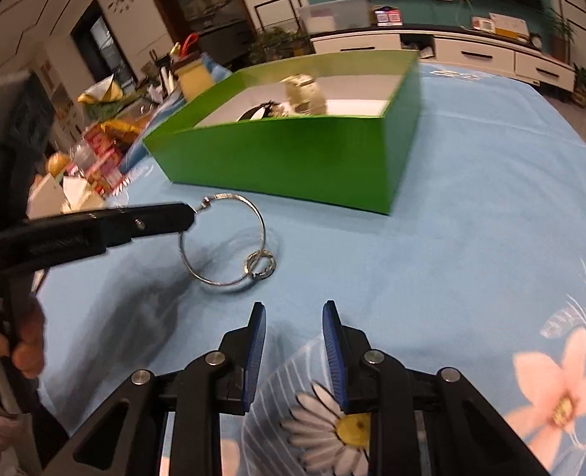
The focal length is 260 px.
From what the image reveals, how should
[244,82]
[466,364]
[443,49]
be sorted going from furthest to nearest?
1. [443,49]
2. [244,82]
3. [466,364]

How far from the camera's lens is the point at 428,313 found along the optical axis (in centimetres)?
11.9

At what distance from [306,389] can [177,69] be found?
1.717 ft

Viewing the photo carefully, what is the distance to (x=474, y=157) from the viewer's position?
17.9 cm

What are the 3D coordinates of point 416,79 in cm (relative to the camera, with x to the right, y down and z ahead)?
(12.1, -15.8, 19.7)

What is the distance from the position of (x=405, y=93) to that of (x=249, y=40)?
157.74 inches

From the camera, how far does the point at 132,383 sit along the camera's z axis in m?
0.060

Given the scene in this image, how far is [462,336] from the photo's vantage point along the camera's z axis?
10.4 centimetres

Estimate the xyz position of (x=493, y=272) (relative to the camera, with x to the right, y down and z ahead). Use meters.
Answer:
(0.120, 0.020, 0.118)

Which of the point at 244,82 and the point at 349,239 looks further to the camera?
the point at 244,82

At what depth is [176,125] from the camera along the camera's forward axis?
28.6cm

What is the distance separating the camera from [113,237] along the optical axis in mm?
113

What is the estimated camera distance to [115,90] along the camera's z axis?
1.709 ft

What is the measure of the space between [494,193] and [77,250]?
27.0cm

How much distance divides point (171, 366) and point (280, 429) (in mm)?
86

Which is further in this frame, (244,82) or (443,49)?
(443,49)

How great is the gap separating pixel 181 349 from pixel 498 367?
0.190 metres

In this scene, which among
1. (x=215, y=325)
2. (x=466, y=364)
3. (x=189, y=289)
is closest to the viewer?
(x=466, y=364)

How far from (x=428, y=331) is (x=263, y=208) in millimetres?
154

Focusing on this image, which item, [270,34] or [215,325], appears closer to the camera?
[215,325]

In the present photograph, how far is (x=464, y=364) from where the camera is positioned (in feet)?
0.311

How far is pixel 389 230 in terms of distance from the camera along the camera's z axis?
0.161m

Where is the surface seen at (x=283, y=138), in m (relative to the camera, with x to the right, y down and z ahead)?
(-0.007, -0.065, 0.157)
